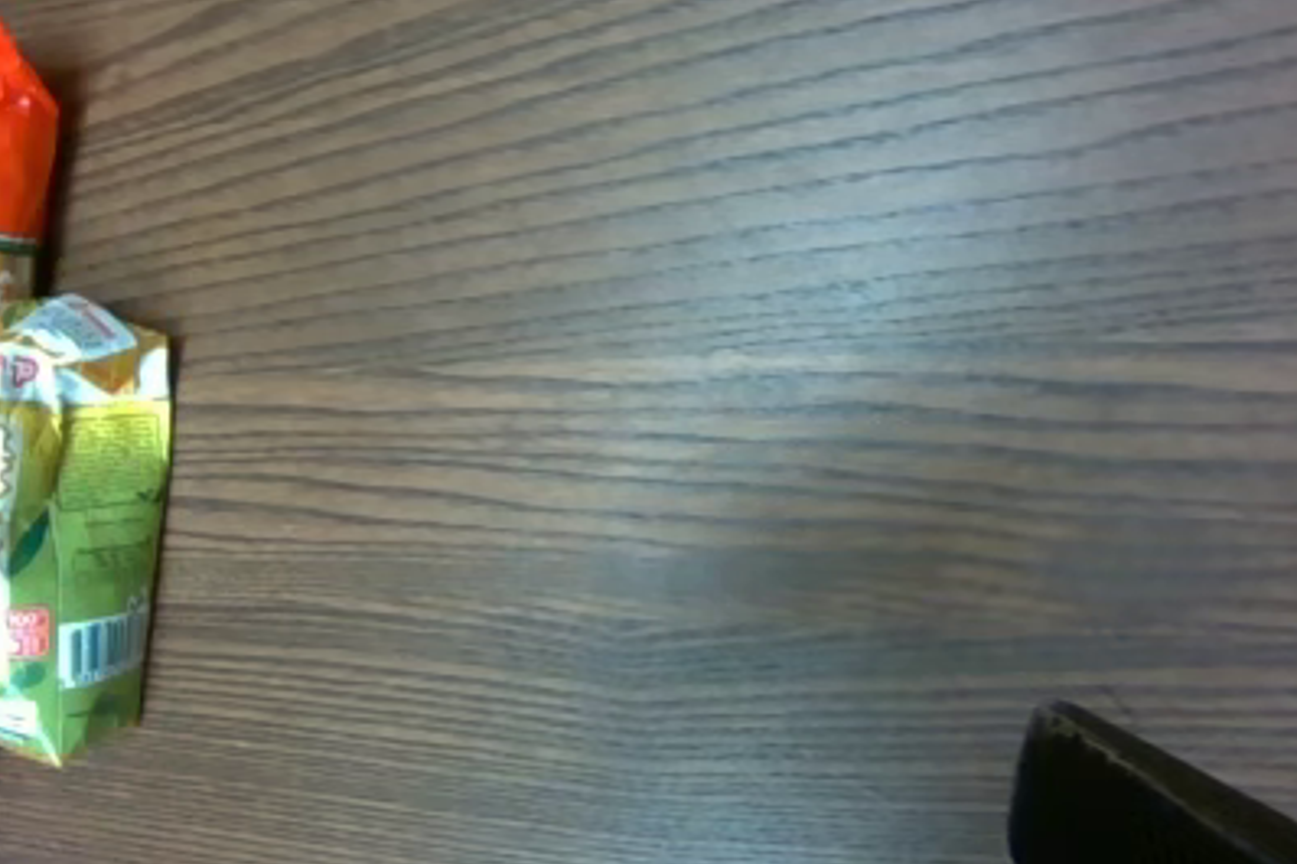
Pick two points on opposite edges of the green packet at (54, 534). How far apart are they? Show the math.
True span: about 13.6 cm
Edges: (45, 757), (64, 298)
Span in pixels = sqrt((64 - 45)^2 + (757 - 298)^2) = 459 px
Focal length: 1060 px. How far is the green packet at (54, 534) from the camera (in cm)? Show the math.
Depth = focal length * true span / span in pixels = 1060 * 13.6 / 459 = 31.4 cm
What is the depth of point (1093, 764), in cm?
8.3
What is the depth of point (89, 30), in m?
0.352
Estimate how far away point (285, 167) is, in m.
0.328
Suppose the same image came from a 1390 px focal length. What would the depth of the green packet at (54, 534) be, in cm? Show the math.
Depth = focal length * true span / span in pixels = 1390 * 13.6 / 459 = 41.2 cm
